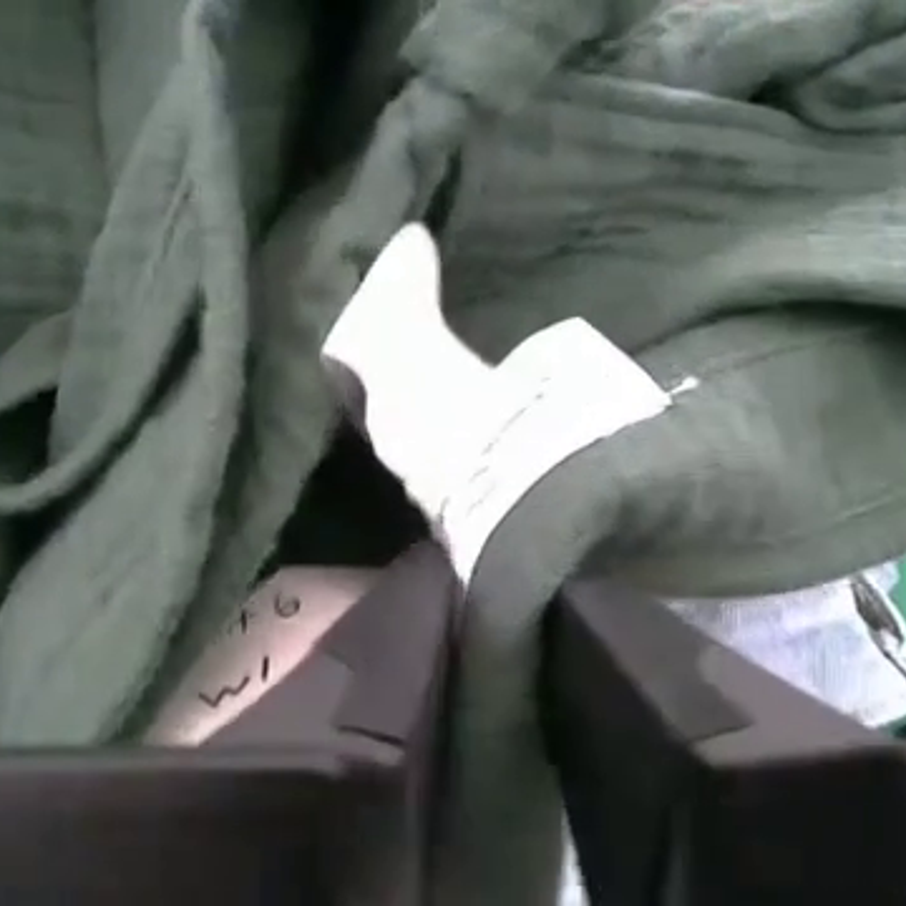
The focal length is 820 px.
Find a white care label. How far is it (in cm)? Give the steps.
Location: (476, 426)
Opposite edges: (376, 265), (552, 469)
Apparent span = sqrt((552 - 376)**2 + (469 - 265)**2) = 269 px
Real span ~ 3.5 cm
Depth = focal length * real span / apparent span = 820 * 3.5 / 269 = 10.7 cm
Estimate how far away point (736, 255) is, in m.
0.109
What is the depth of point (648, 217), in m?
0.114
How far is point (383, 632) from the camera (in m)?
0.076
